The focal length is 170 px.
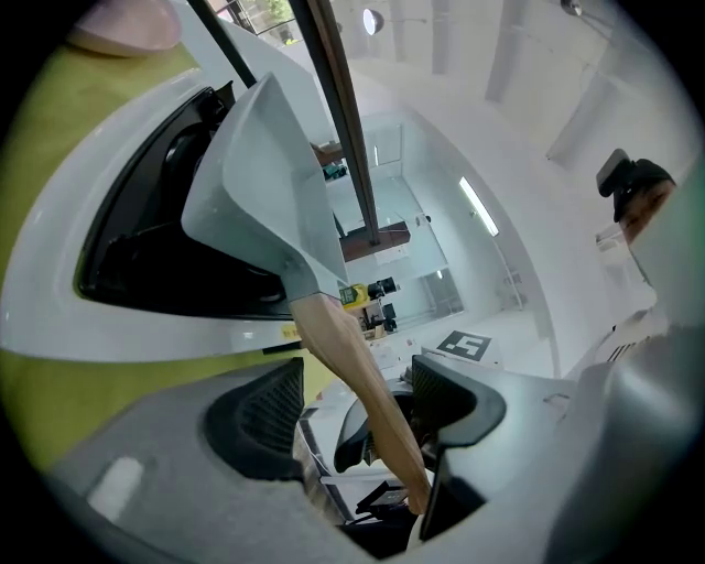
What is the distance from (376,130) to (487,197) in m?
2.52

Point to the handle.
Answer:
(343,354)

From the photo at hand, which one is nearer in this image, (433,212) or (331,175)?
(433,212)

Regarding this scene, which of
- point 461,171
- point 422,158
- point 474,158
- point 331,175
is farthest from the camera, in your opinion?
point 331,175

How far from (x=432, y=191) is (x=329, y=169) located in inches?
118.82

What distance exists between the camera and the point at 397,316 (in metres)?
6.06

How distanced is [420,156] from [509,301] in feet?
11.73

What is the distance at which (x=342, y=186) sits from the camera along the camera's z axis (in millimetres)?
3565

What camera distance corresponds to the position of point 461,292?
9.425 feet

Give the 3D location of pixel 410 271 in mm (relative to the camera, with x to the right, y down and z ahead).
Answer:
(1081, -140, 3175)

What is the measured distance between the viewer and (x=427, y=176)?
133.33 inches

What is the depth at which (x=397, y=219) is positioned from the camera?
3456mm

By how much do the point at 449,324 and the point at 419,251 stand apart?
1.54 meters

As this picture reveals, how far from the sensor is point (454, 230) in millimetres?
3072

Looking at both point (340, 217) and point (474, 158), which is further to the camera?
point (340, 217)

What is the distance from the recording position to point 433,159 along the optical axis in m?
3.12

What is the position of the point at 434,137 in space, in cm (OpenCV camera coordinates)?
(96.9, -173.9, 155.1)

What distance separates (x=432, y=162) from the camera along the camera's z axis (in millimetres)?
3215
